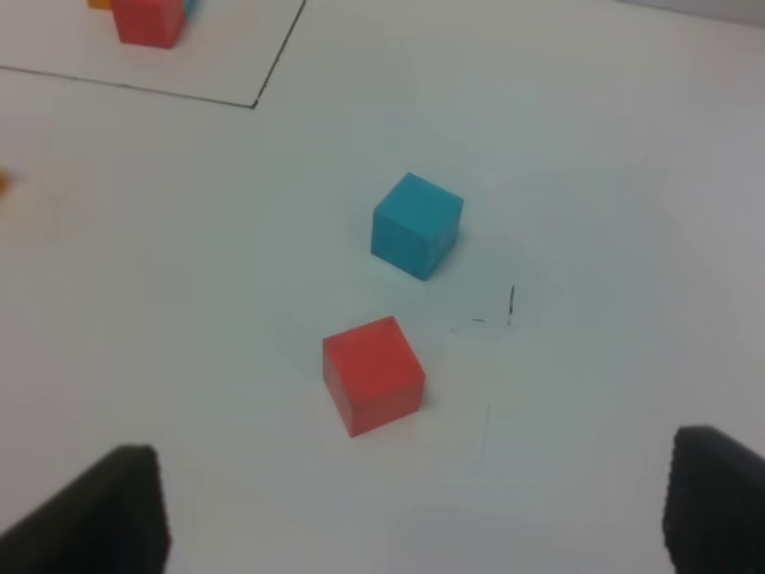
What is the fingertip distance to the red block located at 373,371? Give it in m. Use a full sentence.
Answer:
Measured from the fingertips, the red block located at 373,371 is 0.236 m away.
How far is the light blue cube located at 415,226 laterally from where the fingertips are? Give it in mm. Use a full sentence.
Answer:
The off-center distance of the light blue cube located at 415,226 from the gripper centerline is 24 mm right.
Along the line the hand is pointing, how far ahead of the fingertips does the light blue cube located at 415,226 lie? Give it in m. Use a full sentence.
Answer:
The fingertips would come level with the light blue cube located at 415,226 after a forward move of 0.294 m.
